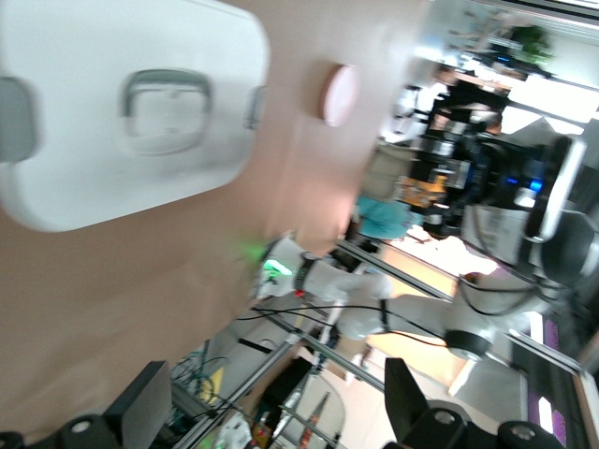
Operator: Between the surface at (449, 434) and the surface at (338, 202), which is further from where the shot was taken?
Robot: The surface at (338, 202), it's more distant.
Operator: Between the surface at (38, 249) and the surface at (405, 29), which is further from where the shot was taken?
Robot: The surface at (405, 29), it's more distant.
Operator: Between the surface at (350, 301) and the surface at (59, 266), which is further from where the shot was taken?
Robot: The surface at (350, 301), it's more distant.
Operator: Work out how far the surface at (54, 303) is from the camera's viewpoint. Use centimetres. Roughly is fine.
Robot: It's 57 cm away.
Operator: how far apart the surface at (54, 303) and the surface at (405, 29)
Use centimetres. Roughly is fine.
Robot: Around 139 cm.
